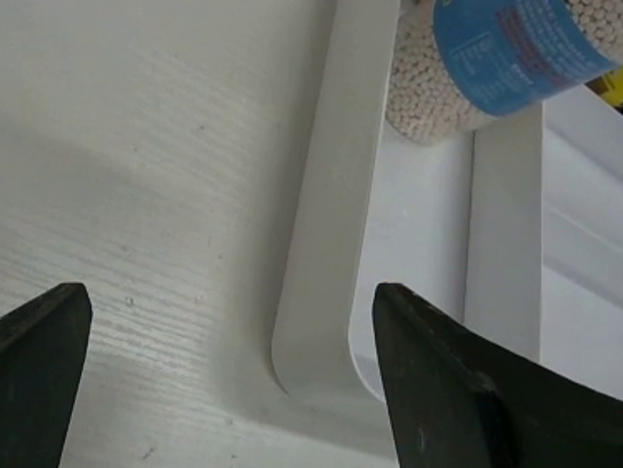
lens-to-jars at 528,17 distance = 9.0 inches.
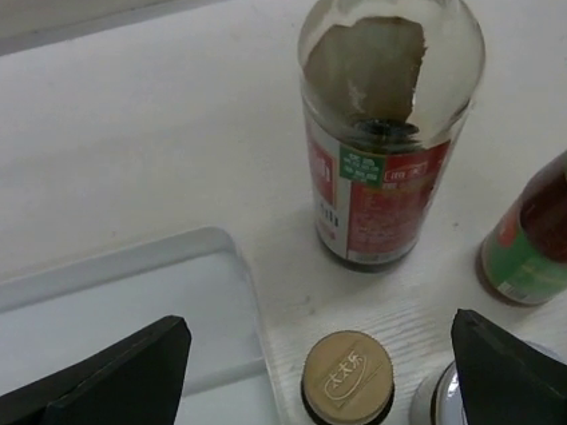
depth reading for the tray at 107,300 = 12.9 inches.
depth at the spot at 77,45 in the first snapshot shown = 8.2 inches.
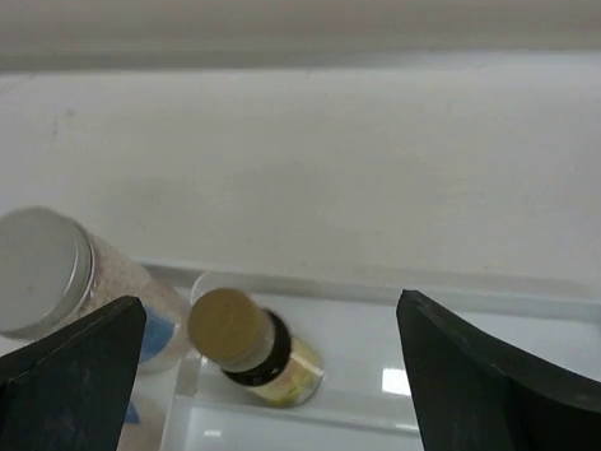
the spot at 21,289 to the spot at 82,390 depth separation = 3.7 inches.
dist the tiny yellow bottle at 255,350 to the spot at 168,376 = 6.6 inches.
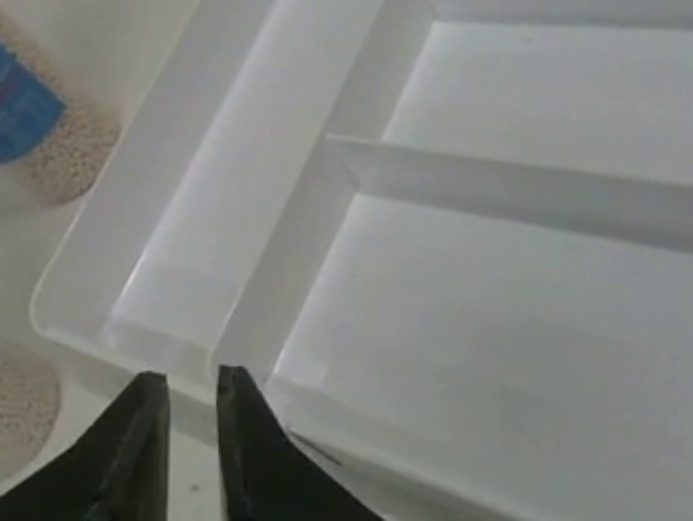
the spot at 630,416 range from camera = 10.2 inches.
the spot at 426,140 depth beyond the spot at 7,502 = 9.8 inches.
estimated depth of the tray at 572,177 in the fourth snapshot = 10.7 inches.
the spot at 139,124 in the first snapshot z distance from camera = 8.5 inches.
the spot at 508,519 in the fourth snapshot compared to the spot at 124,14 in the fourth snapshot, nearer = The spot at 508,519 in the fourth snapshot.
